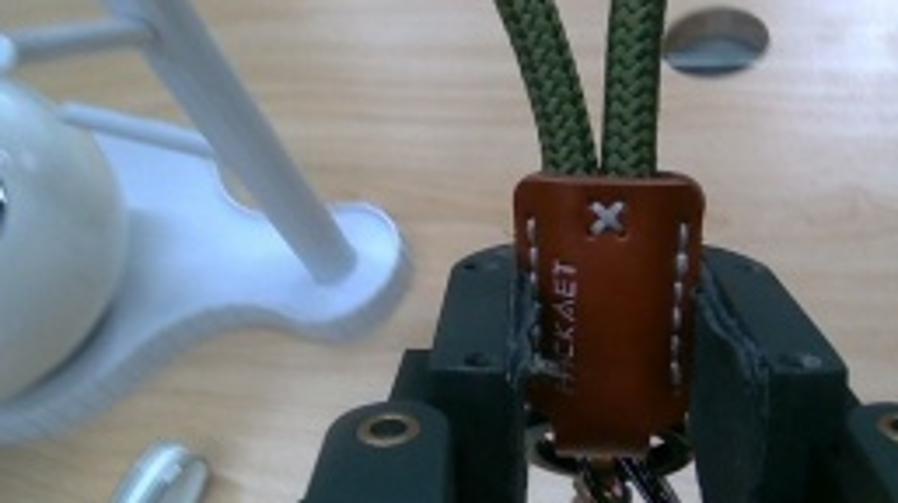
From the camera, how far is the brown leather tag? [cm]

8.6 centimetres

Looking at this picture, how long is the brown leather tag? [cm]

3.2 centimetres

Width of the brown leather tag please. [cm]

1.8 centimetres

